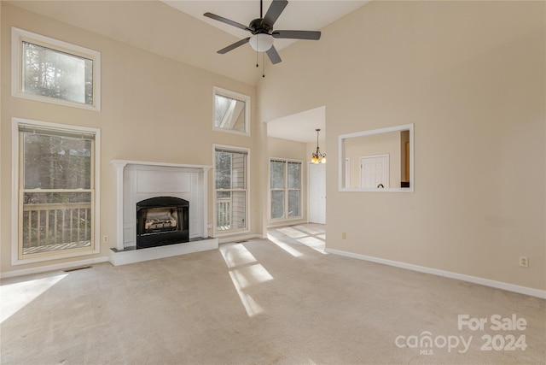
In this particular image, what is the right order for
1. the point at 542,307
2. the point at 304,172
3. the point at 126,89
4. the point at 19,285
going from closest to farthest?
the point at 542,307 < the point at 19,285 < the point at 126,89 < the point at 304,172

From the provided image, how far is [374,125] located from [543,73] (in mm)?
1989

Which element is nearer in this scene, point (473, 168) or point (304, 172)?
point (473, 168)

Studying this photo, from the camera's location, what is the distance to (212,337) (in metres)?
2.18

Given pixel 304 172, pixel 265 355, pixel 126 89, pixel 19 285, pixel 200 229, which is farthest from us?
pixel 304 172

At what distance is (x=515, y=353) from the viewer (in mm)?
1982

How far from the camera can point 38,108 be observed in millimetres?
3834

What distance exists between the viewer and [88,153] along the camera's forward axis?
4.33 metres

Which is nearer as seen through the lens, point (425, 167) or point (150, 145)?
point (425, 167)

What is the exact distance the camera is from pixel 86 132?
4.23 m

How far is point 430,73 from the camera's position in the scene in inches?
149

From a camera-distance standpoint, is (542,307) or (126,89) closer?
(542,307)

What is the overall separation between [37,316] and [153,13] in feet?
14.9

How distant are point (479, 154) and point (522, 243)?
1.14 meters

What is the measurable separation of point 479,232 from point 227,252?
396 cm

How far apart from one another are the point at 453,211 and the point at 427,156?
842 mm

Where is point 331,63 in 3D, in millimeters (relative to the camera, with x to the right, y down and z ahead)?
(1107, -2246, 4996)

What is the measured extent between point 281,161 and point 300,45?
3.88m

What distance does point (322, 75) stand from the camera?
5152 mm

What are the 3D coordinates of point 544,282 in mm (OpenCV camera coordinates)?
(3054, 1122, 2965)

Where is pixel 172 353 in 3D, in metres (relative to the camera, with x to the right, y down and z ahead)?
(-0.75, 1.27, 1.97)

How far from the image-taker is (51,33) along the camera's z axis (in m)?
3.94

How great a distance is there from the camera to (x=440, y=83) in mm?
3697
